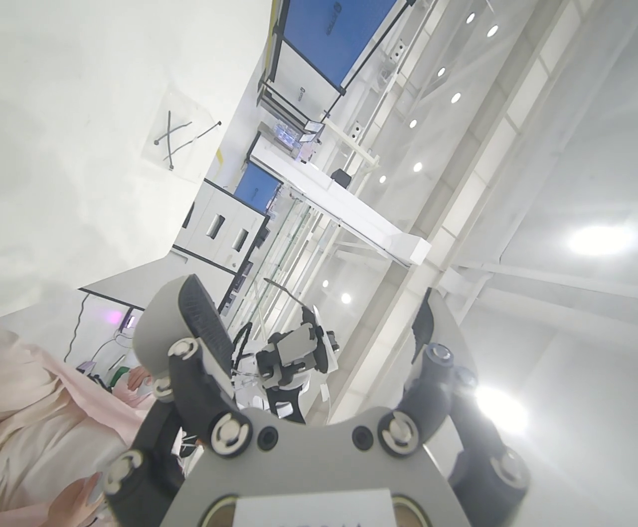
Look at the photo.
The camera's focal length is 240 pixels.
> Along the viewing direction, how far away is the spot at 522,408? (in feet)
7.4
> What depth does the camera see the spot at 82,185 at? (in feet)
0.7
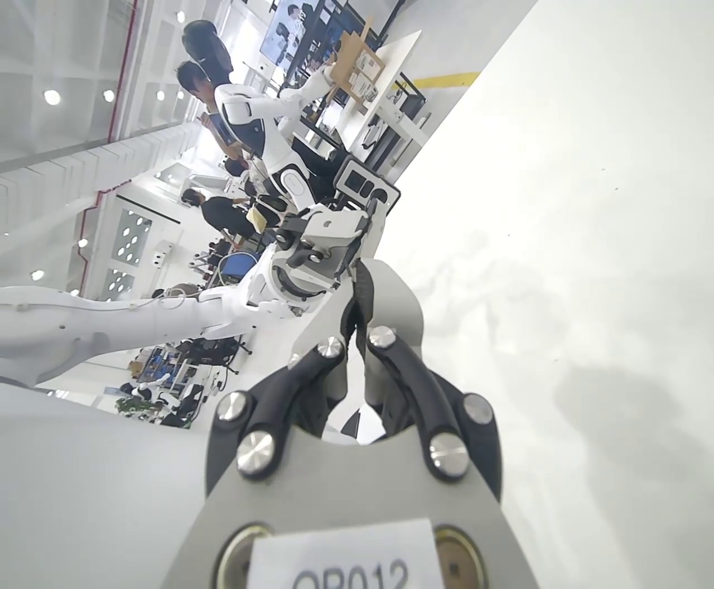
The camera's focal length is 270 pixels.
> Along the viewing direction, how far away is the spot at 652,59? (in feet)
0.8
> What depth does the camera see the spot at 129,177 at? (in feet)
14.3
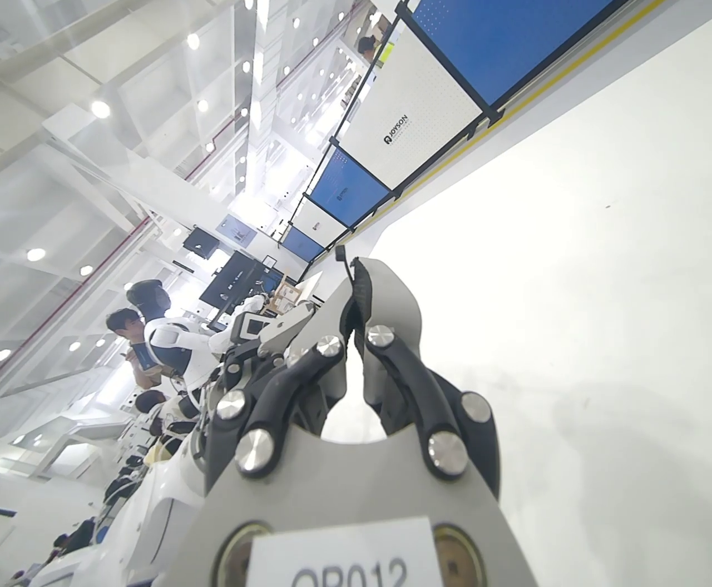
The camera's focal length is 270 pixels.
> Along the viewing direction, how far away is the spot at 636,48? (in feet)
3.8
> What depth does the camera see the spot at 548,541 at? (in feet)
0.5
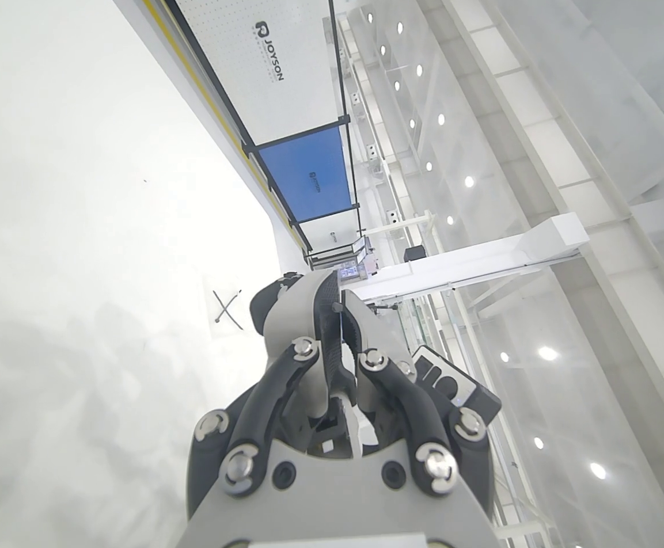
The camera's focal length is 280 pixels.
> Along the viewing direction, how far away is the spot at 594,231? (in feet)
7.8
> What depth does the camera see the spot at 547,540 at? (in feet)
9.6
